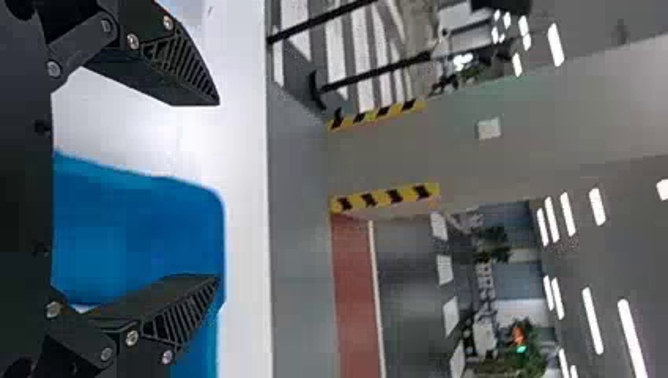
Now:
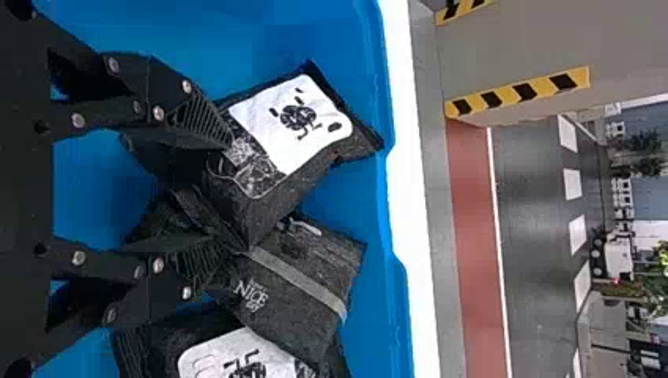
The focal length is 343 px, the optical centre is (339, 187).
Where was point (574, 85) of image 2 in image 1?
[429, 195]
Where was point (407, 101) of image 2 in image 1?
[259, 243]
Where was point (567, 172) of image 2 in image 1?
[440, 259]
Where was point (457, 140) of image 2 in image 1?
[341, 234]
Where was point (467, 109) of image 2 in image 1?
[348, 206]
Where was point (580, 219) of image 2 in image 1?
[452, 302]
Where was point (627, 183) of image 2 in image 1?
[488, 267]
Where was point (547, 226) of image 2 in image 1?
[424, 310]
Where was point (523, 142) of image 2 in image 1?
[401, 233]
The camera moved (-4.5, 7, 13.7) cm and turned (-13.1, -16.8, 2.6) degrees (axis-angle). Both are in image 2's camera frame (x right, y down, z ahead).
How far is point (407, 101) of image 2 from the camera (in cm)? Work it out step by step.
Match in image 1: (259, 243)
Lens distortion: small
Corrected for the turn = (259, 243) rotated by (13.1, 16.8, -2.6) degrees = (362, 164)
Shift in y = 164 - 101 = 63 px
Pixels from centre = 164 - 187 = -23 px
Depth = (focal length * move down - pixels from centre * move ahead) / shift = (343 * 7 - (-23) * 13.7) / 63 = (2401 - (-315.1)) / 63 = 2716.1 / 63 = 43.1 cm
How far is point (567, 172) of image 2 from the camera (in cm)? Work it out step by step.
Match in image 1: (440, 259)
Lens distortion: small
Corrected for the turn = (440, 259) rotated by (13.1, 16.8, -2.6) degrees = (562, 176)
Shift in x = 562 - 567 = -5 px, too small to triangulate
Depth by eye: about 605.8 cm
